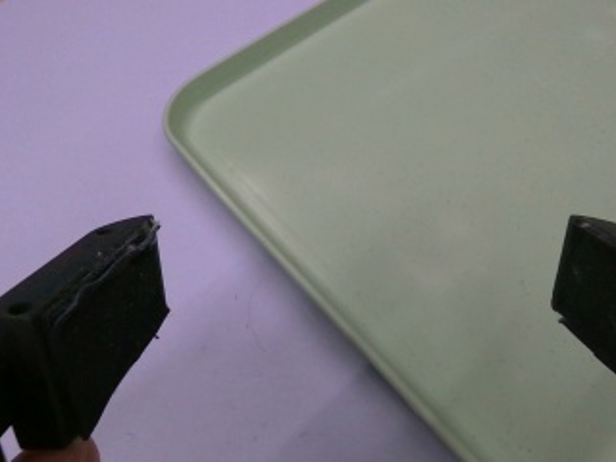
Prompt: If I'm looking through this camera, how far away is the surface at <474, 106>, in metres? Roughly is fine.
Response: 0.19 metres

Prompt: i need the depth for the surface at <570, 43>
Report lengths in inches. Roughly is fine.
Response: 8 inches

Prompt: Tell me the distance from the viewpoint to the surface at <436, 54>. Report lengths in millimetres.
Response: 219 millimetres

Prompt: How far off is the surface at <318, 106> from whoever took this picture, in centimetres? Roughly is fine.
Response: 21 centimetres

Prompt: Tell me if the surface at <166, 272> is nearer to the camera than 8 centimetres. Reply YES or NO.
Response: NO

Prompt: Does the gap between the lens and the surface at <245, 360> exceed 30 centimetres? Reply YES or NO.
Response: NO

